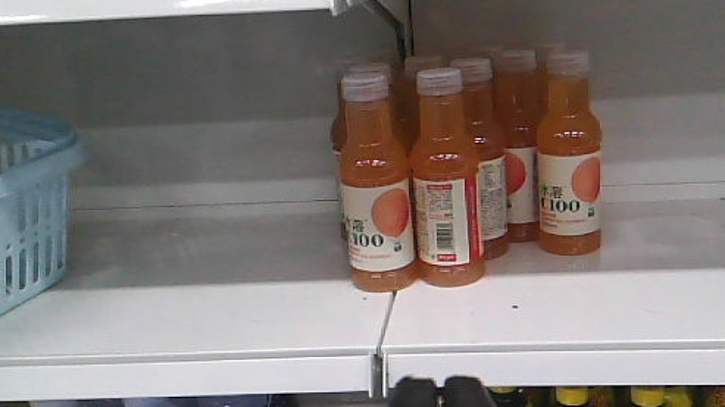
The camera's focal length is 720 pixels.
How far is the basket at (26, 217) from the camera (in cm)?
72.4
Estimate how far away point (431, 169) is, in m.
0.640
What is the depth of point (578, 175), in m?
0.696
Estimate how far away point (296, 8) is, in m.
0.475
